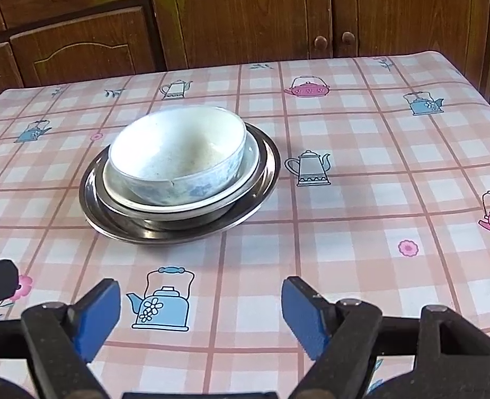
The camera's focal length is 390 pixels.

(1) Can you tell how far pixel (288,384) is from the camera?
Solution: 246 millimetres
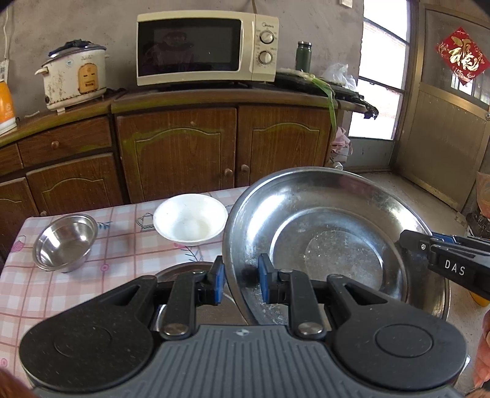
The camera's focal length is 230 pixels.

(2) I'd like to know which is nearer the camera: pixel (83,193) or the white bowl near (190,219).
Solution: the white bowl near (190,219)
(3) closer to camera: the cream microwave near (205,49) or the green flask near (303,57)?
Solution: the cream microwave
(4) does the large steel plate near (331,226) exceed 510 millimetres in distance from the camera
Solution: no
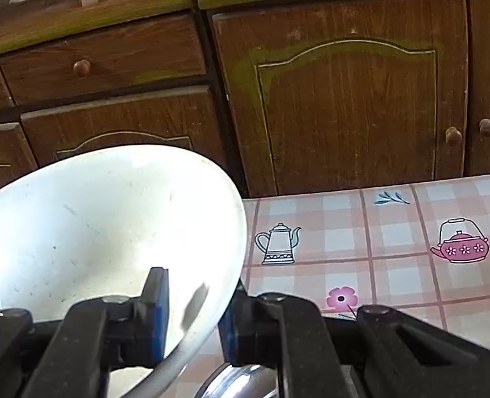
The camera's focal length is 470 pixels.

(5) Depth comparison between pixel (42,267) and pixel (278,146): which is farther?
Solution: pixel (278,146)
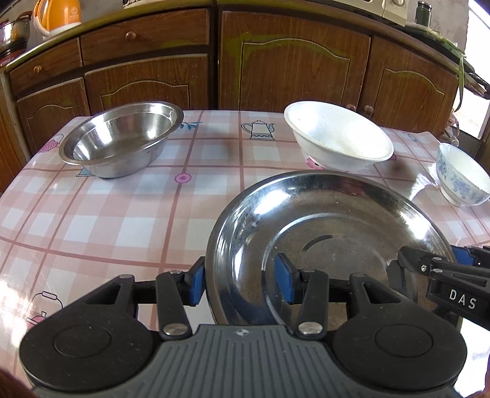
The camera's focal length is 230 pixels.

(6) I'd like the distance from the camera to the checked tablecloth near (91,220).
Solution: 196 millimetres
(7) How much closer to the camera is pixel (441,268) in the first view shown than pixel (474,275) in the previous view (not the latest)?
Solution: 151 millimetres
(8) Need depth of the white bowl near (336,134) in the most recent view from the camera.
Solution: 309 millimetres
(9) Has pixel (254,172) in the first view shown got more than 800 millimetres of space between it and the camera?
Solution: no
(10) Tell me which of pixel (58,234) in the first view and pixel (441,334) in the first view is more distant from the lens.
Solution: pixel (58,234) in the first view
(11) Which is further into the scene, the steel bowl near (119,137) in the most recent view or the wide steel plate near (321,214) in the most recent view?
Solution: the steel bowl
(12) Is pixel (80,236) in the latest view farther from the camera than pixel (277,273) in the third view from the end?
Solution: yes
